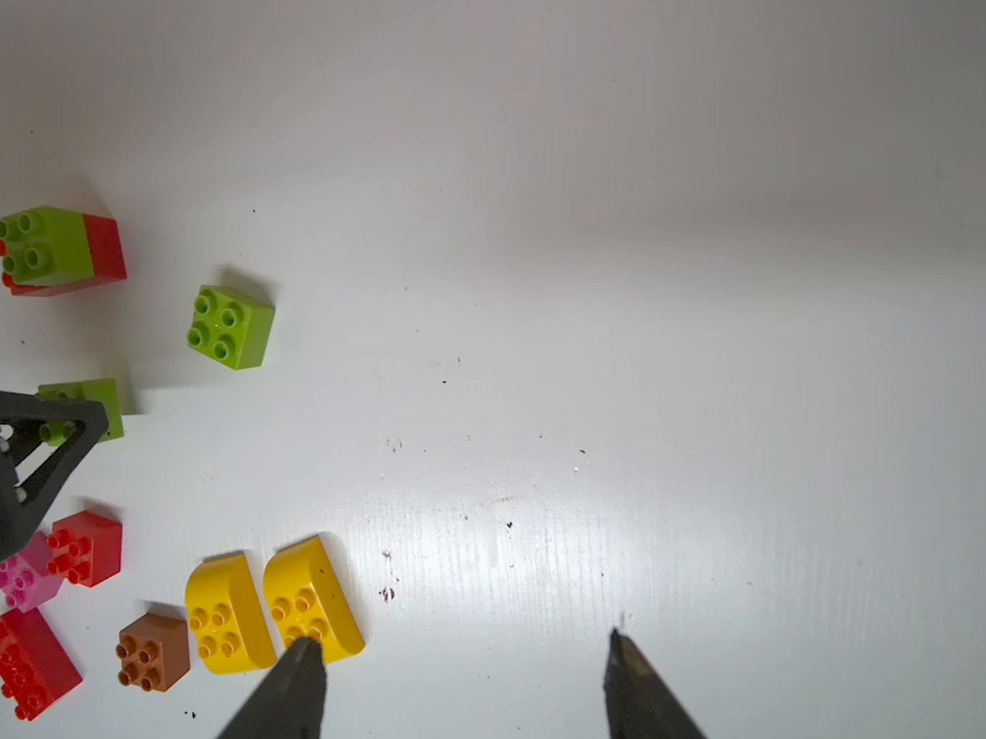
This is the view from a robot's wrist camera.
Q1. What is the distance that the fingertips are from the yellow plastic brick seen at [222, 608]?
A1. Around 0.220 meters.

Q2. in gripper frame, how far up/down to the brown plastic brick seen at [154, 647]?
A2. Down 0.162 meters.

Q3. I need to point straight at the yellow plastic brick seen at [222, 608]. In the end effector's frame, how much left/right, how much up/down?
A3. Left 0.127 meters, down 0.128 meters.

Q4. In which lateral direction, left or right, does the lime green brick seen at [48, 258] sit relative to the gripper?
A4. Left.

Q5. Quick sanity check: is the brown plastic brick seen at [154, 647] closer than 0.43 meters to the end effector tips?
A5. Yes.

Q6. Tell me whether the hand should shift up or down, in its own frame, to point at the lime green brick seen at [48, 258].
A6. Up.

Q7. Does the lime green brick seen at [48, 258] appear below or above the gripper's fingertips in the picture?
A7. Above.

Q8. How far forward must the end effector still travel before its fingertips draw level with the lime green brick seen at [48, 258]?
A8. Around 0.184 meters.

